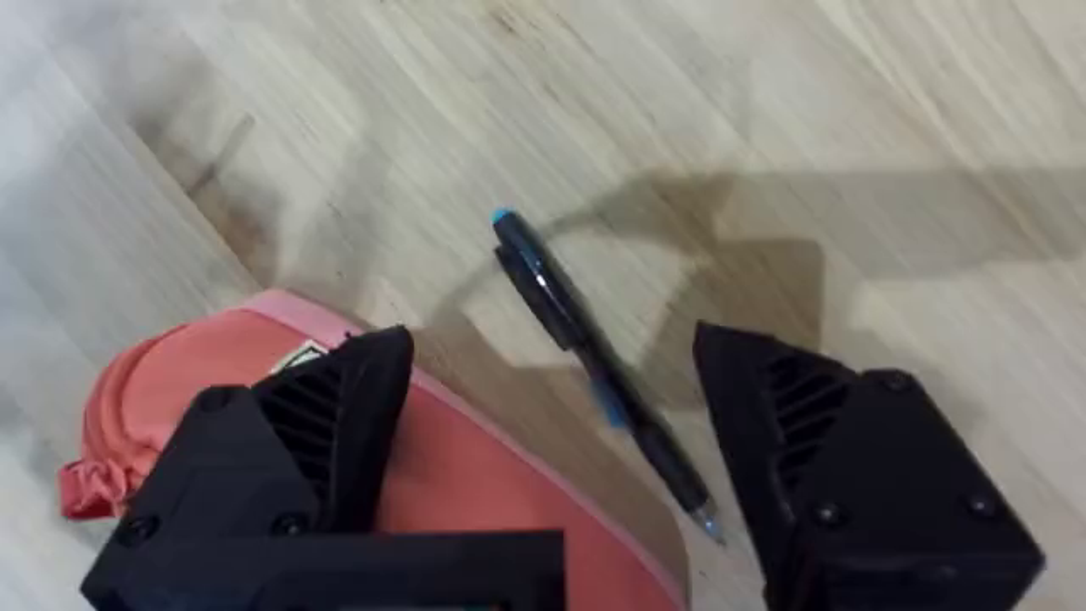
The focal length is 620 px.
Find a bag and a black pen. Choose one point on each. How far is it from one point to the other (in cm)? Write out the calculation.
Bag: pixel (170, 391), depth: about 20.1 cm
Black pen: pixel (594, 365), depth: about 22.9 cm
Gap across the image: about 13.9 cm
Depth gap = 22.9 - 20.1 = 2.8 cm
Straight-line distance = sqrt(gap across the image^2 + depth gap^2) = sqrt(13.9^2 + 2.8^2) = 14.2 cm
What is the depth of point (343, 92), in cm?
24.5
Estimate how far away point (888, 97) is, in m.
0.207
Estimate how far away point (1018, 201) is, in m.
0.202
